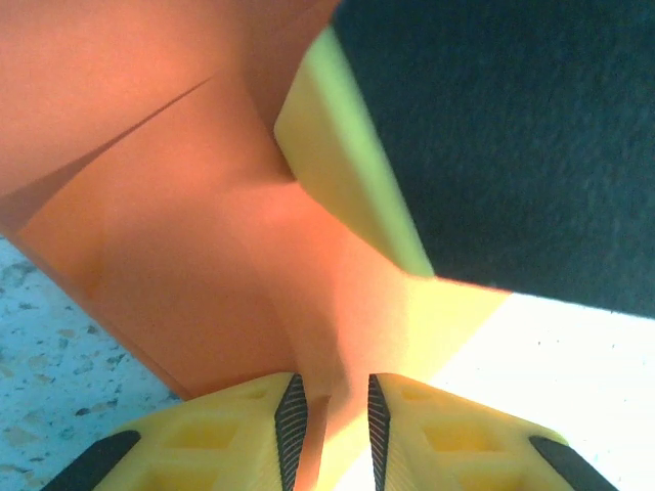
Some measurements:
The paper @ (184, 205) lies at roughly 8 cm from the camera.
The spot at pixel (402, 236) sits 5 cm from the camera.
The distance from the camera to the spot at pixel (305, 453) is 10 cm.
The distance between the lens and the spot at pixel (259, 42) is 8 cm.
